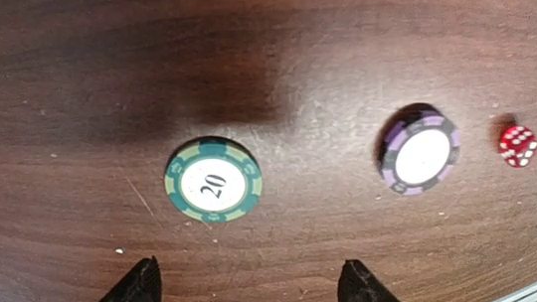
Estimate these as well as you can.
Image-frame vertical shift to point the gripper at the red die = up
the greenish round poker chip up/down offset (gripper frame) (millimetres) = 7 up
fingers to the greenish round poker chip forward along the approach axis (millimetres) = 45
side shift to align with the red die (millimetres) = 133 right
